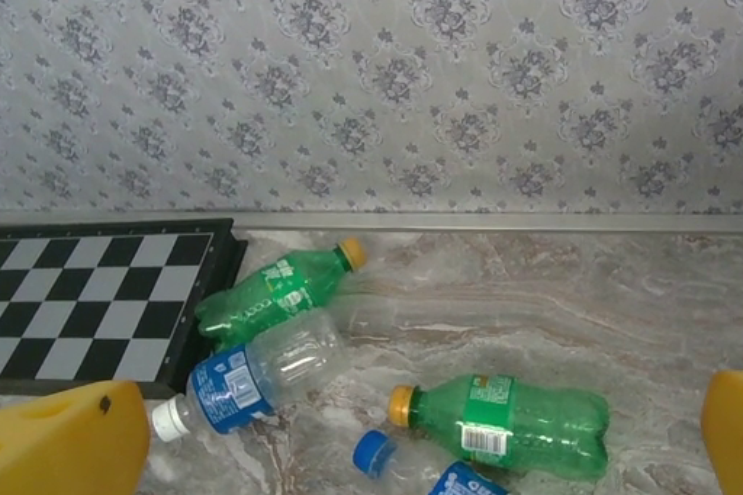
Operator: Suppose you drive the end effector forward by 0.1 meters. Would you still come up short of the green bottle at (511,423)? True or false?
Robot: true
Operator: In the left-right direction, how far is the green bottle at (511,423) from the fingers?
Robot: From here, 2.5 inches to the right.
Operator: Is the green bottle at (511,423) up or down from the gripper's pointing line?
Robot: It's down.
